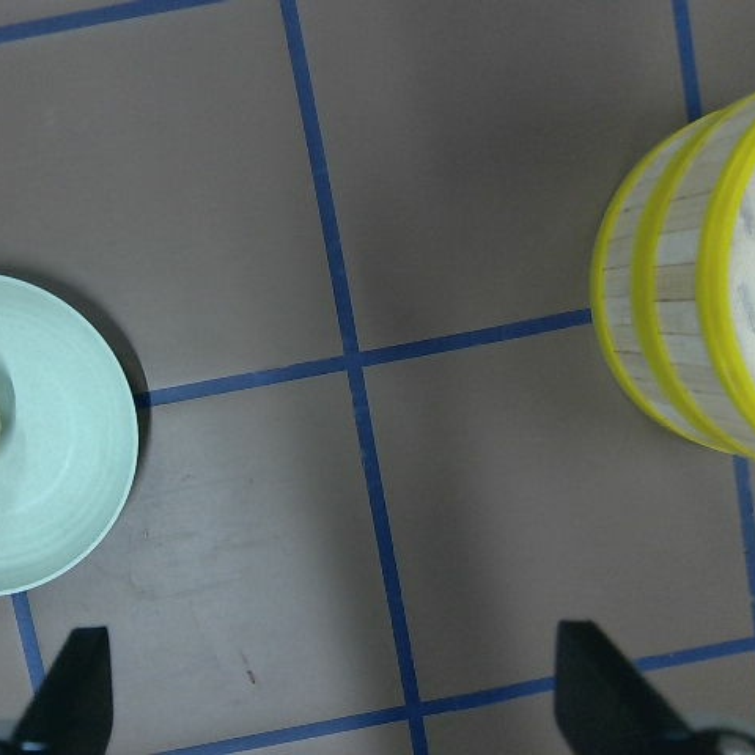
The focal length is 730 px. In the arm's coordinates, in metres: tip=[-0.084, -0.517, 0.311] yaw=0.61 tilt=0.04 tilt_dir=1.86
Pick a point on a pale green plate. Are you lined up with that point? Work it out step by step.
Pale green plate: at (0, 534)
Going straight down, the gripper lands at: (285, 433)
Error right in the picture ~ -0.186 m
Error up in the picture ~ -0.064 m
Picture right, in the arm's axes = (cos(yaw), sin(yaw)) = (cos(0.61), sin(0.61)) = (0.820, 0.573)
Picture up, in the arm's axes = (-sin(yaw), cos(yaw)) = (-0.573, 0.820)
Move = error right * picture right + error up * picture up = -0.186 * (0.820, 0.573) + (-0.064) * (-0.573, 0.820) = (-0.116, -0.159) m
Target = tip + move = (-0.084, -0.517) + (-0.116, -0.159) = (-0.200, -0.676) m
Length of the move = sqrt((-0.116)**2 + (-0.159)**2) = 0.197 m
Lined up (within 0.02 m)? 0.197 >= 0.02, so no
